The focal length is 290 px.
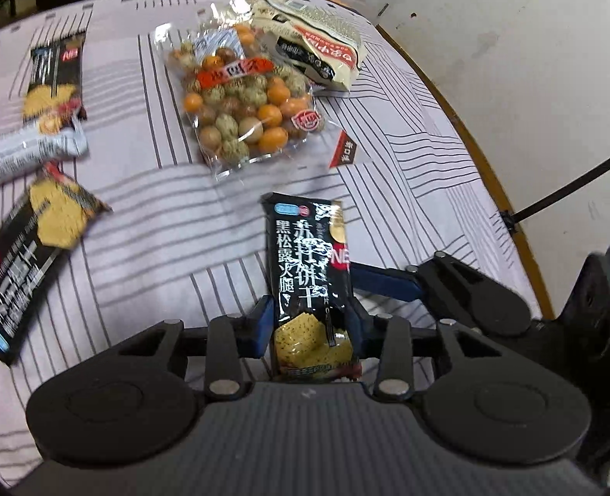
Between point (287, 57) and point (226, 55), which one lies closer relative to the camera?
point (226, 55)

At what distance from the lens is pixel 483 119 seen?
1.127 metres

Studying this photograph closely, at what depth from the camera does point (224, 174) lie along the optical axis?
0.180 metres

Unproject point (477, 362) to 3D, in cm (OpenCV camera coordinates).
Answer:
(4.5, 3.1, 6.2)

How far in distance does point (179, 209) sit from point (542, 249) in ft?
4.880

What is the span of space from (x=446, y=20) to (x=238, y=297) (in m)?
1.663

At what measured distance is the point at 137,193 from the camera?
0.152m

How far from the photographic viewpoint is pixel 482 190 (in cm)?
33.8

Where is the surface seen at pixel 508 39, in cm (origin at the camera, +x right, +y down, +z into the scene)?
(95.3, -96.4, 82.1)

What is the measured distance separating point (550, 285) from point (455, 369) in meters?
1.516

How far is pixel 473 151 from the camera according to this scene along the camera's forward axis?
1.239 meters

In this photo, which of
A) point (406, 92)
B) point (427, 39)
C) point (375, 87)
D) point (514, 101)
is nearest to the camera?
point (375, 87)

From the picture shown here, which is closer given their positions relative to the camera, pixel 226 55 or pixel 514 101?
pixel 226 55

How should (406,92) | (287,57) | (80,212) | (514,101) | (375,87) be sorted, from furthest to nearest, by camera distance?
(514,101)
(406,92)
(375,87)
(287,57)
(80,212)

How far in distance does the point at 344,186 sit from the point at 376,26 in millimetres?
1746

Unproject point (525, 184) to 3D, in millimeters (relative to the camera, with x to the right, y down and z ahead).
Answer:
(1058, -292, 1065)

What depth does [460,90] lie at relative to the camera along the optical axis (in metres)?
1.162

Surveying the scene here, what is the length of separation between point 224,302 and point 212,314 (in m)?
0.010

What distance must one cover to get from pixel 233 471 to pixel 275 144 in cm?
17.2

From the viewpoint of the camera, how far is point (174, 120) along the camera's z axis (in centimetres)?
17.6

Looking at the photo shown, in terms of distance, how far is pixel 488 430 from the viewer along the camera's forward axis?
4.1 cm

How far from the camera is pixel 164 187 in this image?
0.160m

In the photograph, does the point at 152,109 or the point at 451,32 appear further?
the point at 451,32
